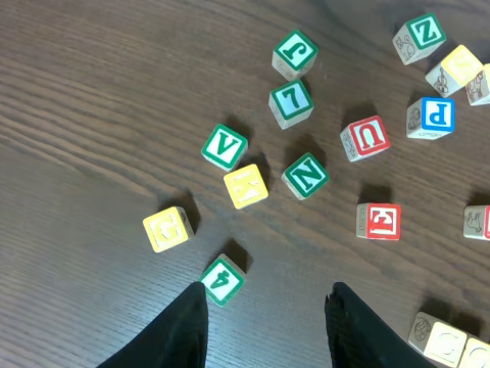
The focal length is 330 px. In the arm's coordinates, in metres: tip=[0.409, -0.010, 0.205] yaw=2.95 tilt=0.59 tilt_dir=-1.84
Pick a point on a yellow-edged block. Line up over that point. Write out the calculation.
Yellow-edged block: pixel (245, 183)
Where the gripper would land: (250, 250)
Error right in the image ≈ -0.006 m
Error up in the image ≈ 0.057 m
Image right, in the arm's axes = (cos(yaw), sin(yaw)) = (cos(2.95), sin(2.95)) = (-0.982, 0.190)
Image up, in the arm's axes = (-sin(yaw), cos(yaw)) = (-0.190, -0.982)
Move = error right × image right + error up × image up = -0.006 × (-0.982, 0.190) + 0.057 × (-0.190, -0.982) = (-0.005, -0.057) m
Target = tip + move = (0.409, -0.010) + (-0.005, -0.057) = (0.404, -0.067) m
Distance to move = √((-0.005)² + (-0.057)²) = 0.057 m
Already lined up (within 0.02 m)? 0.057 ≥ 0.02, so no
